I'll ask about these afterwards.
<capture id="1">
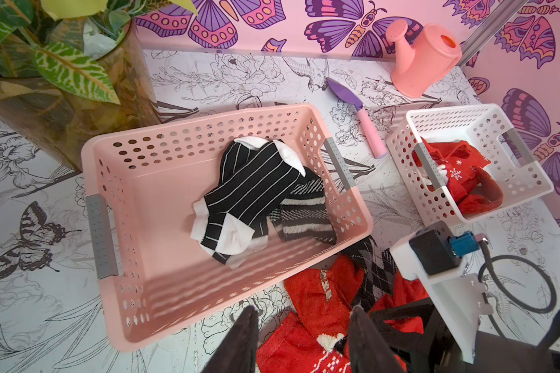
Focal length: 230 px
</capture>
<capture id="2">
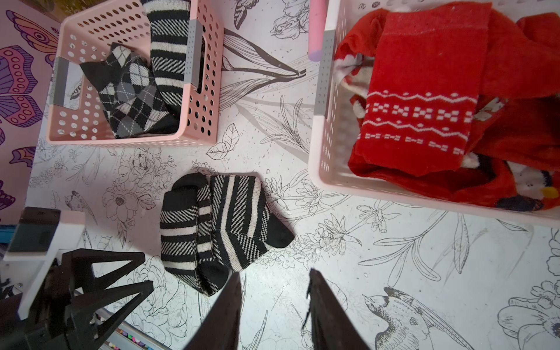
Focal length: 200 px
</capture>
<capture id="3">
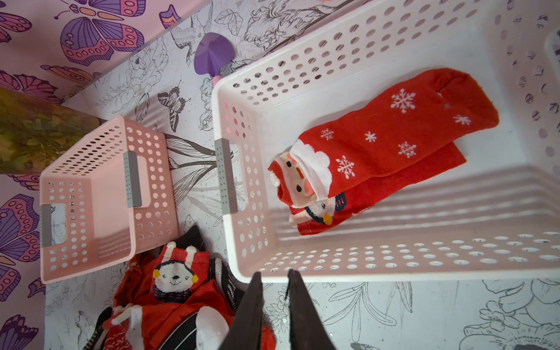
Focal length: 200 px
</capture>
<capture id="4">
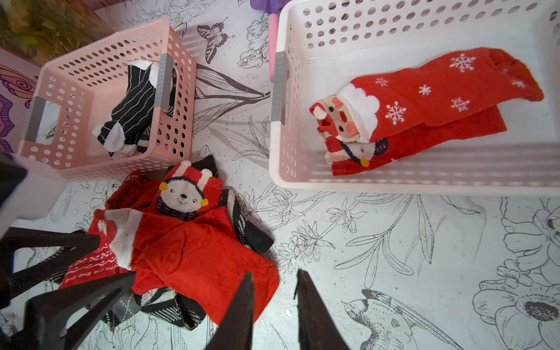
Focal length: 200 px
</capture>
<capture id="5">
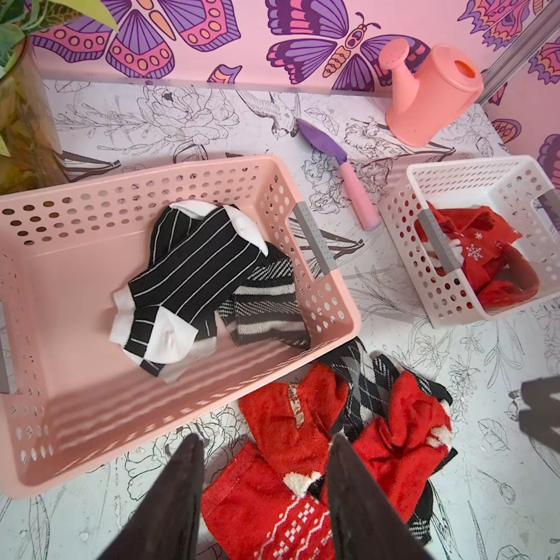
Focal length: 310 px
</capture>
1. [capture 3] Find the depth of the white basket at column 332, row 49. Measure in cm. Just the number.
21
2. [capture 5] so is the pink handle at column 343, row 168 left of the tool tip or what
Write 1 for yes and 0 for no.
0
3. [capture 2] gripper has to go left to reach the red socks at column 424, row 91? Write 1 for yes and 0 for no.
0
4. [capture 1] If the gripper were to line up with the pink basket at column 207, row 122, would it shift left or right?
left
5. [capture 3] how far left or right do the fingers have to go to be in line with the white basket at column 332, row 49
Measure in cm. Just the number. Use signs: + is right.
6
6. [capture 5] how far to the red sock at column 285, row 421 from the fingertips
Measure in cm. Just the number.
20
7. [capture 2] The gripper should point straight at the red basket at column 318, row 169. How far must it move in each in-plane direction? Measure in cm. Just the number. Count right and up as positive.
[4, 1]
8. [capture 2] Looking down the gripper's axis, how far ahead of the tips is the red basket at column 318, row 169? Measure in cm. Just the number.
10
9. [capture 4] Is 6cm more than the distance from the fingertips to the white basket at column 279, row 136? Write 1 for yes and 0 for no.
0
